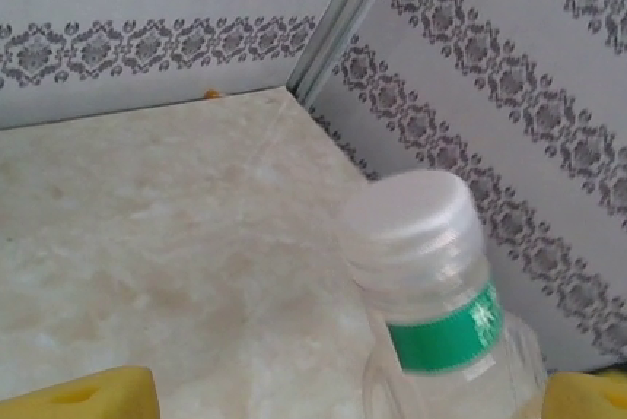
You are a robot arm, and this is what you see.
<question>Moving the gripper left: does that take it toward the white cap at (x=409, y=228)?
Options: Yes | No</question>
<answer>No</answer>
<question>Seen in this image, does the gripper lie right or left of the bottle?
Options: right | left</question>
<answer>left</answer>
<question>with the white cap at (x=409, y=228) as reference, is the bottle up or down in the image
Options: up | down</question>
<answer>down</answer>
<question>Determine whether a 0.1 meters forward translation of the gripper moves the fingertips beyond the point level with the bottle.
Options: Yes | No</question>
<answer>Yes</answer>
